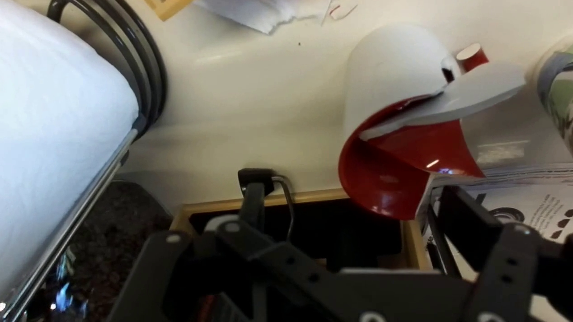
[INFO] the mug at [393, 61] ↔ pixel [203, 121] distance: 18.6 centimeters
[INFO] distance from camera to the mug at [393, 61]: 18.7 centimeters
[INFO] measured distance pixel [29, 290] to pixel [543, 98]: 33.5 centimeters
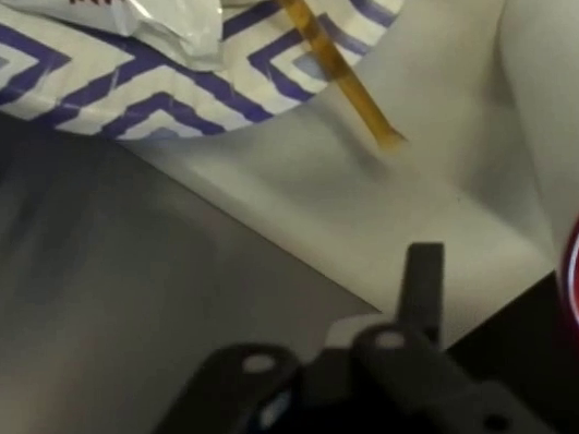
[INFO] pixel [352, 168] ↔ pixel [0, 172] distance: 10.8 centimeters
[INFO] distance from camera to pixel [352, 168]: 28.1 centimeters
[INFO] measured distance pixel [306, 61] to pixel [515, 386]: 16.0 centimeters
